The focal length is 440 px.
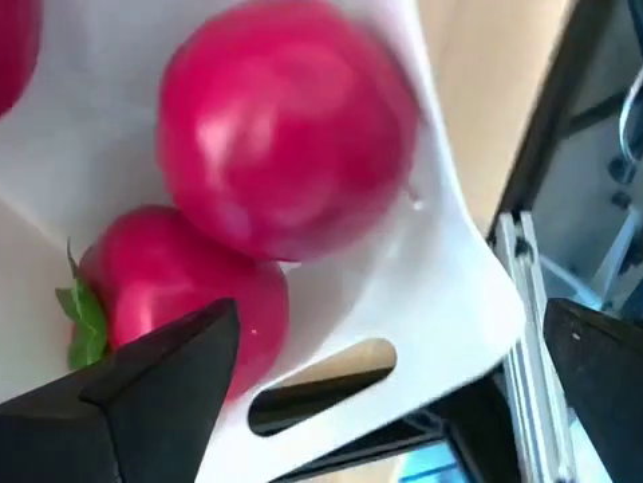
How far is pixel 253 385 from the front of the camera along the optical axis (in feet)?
0.473

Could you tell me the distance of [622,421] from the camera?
0.075 m

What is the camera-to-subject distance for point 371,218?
0.395 feet

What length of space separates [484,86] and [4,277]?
197mm

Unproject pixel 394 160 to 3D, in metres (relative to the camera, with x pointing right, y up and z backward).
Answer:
(0.019, 0.021, -0.113)

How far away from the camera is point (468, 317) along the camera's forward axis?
0.134m

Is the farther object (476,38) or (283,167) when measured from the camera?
(476,38)

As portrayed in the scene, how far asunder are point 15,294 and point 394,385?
0.147m

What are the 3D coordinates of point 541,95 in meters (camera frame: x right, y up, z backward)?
(0.094, 0.062, -0.178)

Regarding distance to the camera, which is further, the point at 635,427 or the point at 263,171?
the point at 263,171

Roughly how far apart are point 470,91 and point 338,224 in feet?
0.313

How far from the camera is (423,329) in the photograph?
0.144m

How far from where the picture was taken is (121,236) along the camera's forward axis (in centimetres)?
12.0

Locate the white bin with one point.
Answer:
(448, 254)

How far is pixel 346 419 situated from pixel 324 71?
0.106 meters

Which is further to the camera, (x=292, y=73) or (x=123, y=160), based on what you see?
(x=123, y=160)

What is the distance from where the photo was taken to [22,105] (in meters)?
0.137

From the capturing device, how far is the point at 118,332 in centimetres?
11.5
